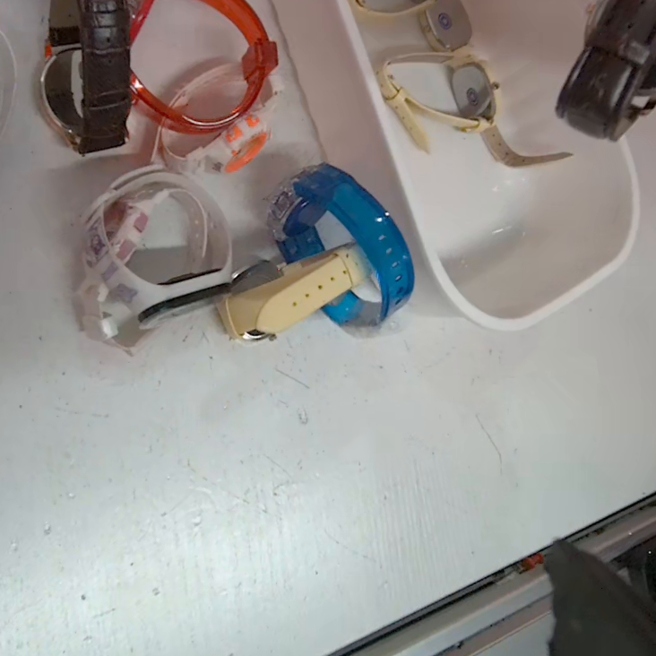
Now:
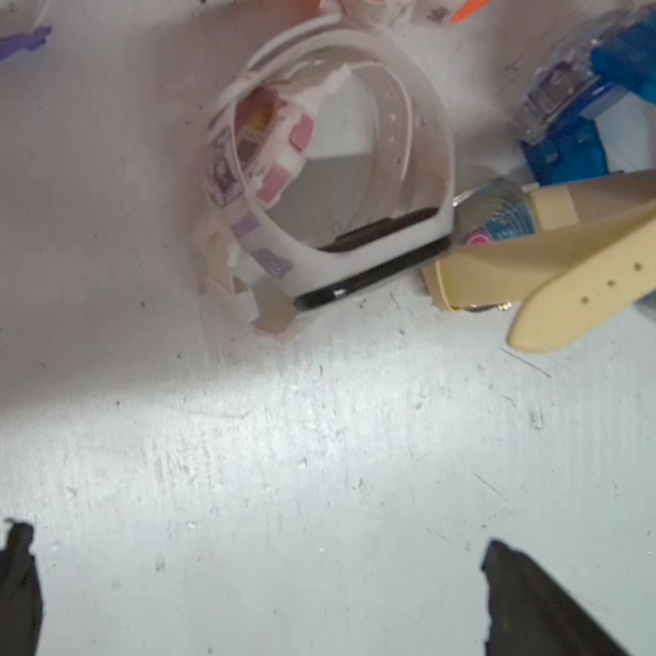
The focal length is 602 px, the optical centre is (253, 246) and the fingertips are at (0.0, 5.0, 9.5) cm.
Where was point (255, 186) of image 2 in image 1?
[115, 249]
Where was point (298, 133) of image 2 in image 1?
[139, 222]
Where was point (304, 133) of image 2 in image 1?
[142, 223]
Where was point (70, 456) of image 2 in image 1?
out of view
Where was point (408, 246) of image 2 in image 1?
[203, 285]
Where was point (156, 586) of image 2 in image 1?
[43, 546]
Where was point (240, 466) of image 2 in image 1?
[106, 452]
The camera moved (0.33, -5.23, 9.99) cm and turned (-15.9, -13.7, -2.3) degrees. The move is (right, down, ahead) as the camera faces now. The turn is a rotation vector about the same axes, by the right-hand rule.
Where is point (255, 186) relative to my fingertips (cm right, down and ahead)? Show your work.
Same point in image 1: (115, 249)
Lens distortion: small
With the camera's turn undone = (115, 249) rotated by (15.9, 13.7, 2.3) degrees = (263, 76)
Disparity in y = 76 − 186 = -110 px
Pixels from centre = 76 − 246 = -170 px
Depth = (focal length × move down − pixels from centre × move ahead) ÷ disparity = (602 × (-5.23) − (-170) × 9.99) ÷ (-110) = (-3148.46 − (-1698.3)) ÷ (-110) = -1450.16 ÷ (-110) = 13.2 cm
Right of the camera = (x − centre x) × depth ÷ focal length = (255 − 253) × 13.2 ÷ 602 = 0.0 cm
Down from the camera = (y − centre y) × depth ÷ focal length = (186 − 246) × 13.2 ÷ 602 = -1.3 cm
Offset = (right, down, depth) − fingertips = (0.0, -1.3, 13.2) − (0.0, 5.0, 9.5) = (0.0, -6.3, 3.7) cm
If I closed now, would that point be between the fingertips? no
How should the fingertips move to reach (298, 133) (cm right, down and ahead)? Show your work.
Same point in image 1: (139, 222)
Lens distortion: small
With the camera's turn undone = (139, 222) rotated by (15.9, 13.7, 2.3) degrees = (288, 47)
Disparity in y = 47 − 133 = -86 px
Pixels from centre = 47 − 246 = -199 px
Depth = (focal length × move down − pixels from centre × move ahead) ÷ disparity = (602 × (-5.23) − (-199) × 9.99) ÷ (-86) = (-3148.46 − (-1988.01)) ÷ (-86) = -1160.45 ÷ (-86) = 13.5 cm
Right of the camera = (x − centre x) × depth ÷ focal length = (298 − 253) × 13.5 ÷ 602 = 1.0 cm
Down from the camera = (y − centre y) × depth ÷ focal length = (133 − 246) × 13.5 ÷ 602 = -2.5 cm
Offset = (right, down, depth) − fingertips = (1.0, -2.5, 13.5) − (0.0, 5.0, 9.5) = (1.0, -7.5, 4.0) cm
If I closed now, would that point be between the fingertips? no
